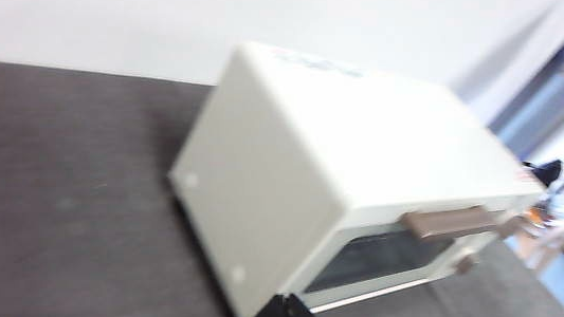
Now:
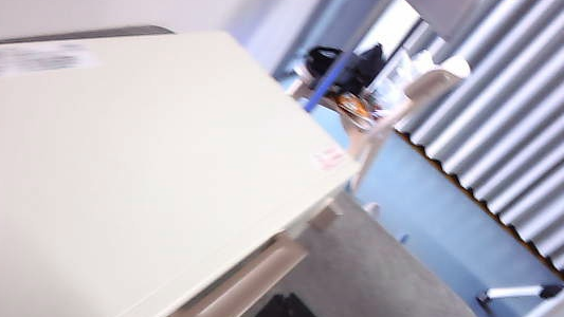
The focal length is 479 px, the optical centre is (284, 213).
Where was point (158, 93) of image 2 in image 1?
[403, 107]
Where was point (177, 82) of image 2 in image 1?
[414, 105]
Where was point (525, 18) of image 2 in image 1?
out of view
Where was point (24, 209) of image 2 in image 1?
[342, 132]
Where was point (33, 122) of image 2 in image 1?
[343, 99]
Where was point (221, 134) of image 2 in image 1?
[442, 138]
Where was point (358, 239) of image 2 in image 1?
[526, 294]
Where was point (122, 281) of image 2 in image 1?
[389, 180]
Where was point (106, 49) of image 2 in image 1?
[374, 78]
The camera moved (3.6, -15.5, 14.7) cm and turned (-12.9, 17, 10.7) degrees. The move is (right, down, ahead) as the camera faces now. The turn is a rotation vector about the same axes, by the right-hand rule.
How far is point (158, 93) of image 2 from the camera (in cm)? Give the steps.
Match in image 1: (403, 107)
Lens distortion: small
Corrected for the turn = (403, 107) rotated by (12.9, -17, -10.7) degrees = (229, -19)
Disparity in y = -19 - 93 = -112 px
Pixels from centre = -19 - 213 = -232 px
Depth = (focal length · move down - pixels from centre · move ahead) / disparity = (479 · (-15.5) - (-232) · 14.7) / (-112) = (-7424.5 - (-3410.4)) / (-112) = -4014.1 / (-112) = 35.8 cm
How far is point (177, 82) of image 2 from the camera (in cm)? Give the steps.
Match in image 1: (414, 105)
Lens distortion: small
Corrected for the turn = (414, 105) rotated by (12.9, -17, -10.7) degrees = (240, -22)
Disparity in y = -22 - 82 = -104 px
Pixels from centre = -22 - 213 = -235 px
Depth = (focal length · move down - pixels from centre · move ahead) / disparity = (479 · (-15.5) - (-235) · 14.7) / (-104) = (-7424.5 - (-3454.5)) / (-104) = -3970 / (-104) = 38.2 cm
